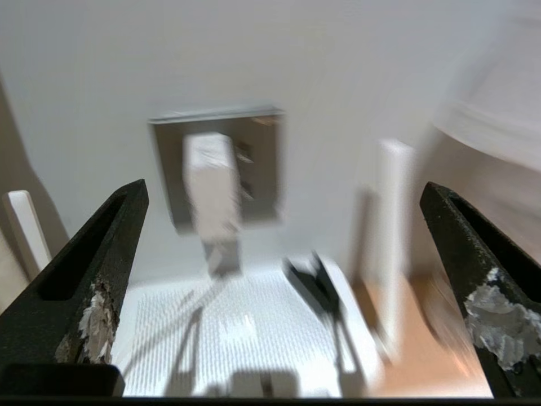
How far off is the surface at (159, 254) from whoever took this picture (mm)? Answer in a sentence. Looking through the camera, the surface at (159, 254) is about 318 mm away.
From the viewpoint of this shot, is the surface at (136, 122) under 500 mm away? Yes
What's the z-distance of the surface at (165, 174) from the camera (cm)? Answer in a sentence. Measured from the camera, the surface at (165, 174) is 26.6 cm away.
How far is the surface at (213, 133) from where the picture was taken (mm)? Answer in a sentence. From the viewpoint of this photo, the surface at (213, 133) is 254 mm away.
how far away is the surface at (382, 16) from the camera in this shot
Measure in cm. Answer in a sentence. The estimated depth of the surface at (382, 16) from the camera is 24.3 cm.
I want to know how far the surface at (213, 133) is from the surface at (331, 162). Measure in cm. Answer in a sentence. The straight-line distance between the surface at (213, 133) and the surface at (331, 162) is 9.9 cm.
